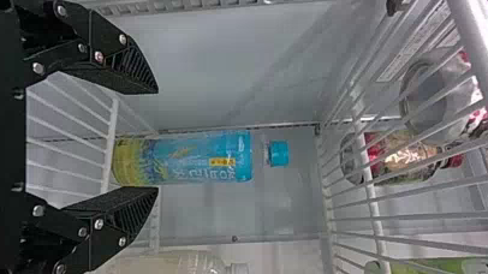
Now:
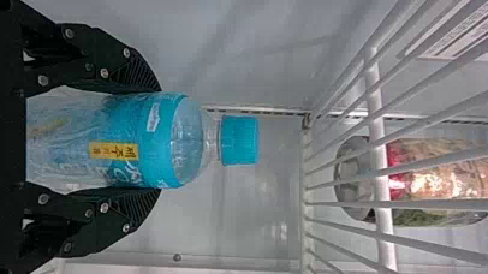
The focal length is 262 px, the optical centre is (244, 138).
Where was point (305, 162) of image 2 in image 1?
[320, 158]
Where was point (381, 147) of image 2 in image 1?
[361, 136]
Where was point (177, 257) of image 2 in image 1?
[234, 238]
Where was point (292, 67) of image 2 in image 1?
[304, 95]
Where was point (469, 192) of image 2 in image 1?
[418, 158]
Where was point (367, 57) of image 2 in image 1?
[348, 87]
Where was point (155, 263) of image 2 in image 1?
[220, 243]
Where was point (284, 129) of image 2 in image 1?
[302, 137]
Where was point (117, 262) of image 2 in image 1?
[192, 245]
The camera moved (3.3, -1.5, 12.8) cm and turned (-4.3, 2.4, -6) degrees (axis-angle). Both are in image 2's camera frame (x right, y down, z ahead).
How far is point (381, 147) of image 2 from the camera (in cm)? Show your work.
Match in image 1: (361, 136)
Lens distortion: small
With the camera's turn undone = (361, 136) rotated by (4.3, -2.4, 6) degrees = (349, 128)
Parallax in x = 349 - 381 = -32 px
Pixels from centre = 349 - 244 = 105 px
Depth = (focal length × move right - pixels from centre × move ahead) / parallax = (262 × 3.3 - 105 × 12.8) / (-32) = (864.6 - 1344) / (-32) = -479.4 / (-32) = 15.0 cm
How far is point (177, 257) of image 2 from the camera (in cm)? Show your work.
Match in image 1: (234, 238)
Lens distortion: small
With the camera's turn undone = (234, 238) rotated by (4.3, -2.4, 6) degrees = (214, 214)
Parallax in y = 214 - 257 = -43 px
Pixels from centre = 214 - 138 = 76 px
Depth = (focal length × move down - pixels from centre × move ahead) / parallax = (262 × (-1.5) - 76 × 12.8) / (-43) = (-393 - 972.8) / (-43) = -1365.8 / (-43) = 31.8 cm
